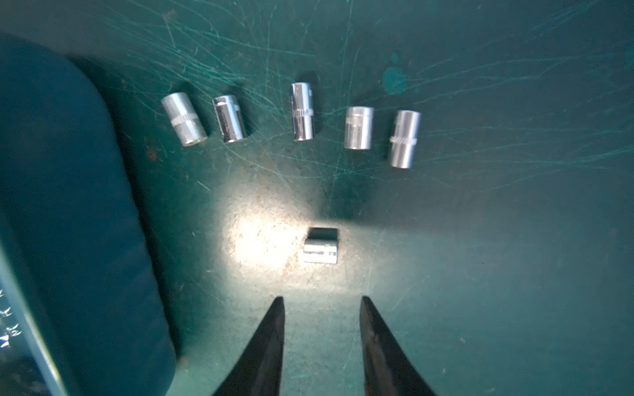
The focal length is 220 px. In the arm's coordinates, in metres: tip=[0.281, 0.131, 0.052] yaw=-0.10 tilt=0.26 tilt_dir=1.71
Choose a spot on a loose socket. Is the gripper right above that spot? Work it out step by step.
Loose socket: pixel (321, 251)
Spot straight below the gripper: (321, 264)
Gap right in the picture: about 0.001 m
Gap up in the picture: about 0.013 m
Picture right, in the arm's axes = (cos(yaw), sin(yaw)) = (cos(-0.10), sin(-0.10)) = (0.995, -0.100)
Picture up, in the arm's axes = (-sin(yaw), cos(yaw)) = (0.100, 0.995)
Move = gap right * picture right + gap up * picture up = 0.001 * (0.995, -0.100) + 0.013 * (0.100, 0.995) = (0.002, 0.013) m
New position = tip + move = (0.281, 0.131) + (0.002, 0.013) = (0.283, 0.144) m
Distance to move = sqrt(0.002^2 + 0.013^2) = 0.013 m
Lined up (within 0.02 m)? 0.013 < 0.02, so yes
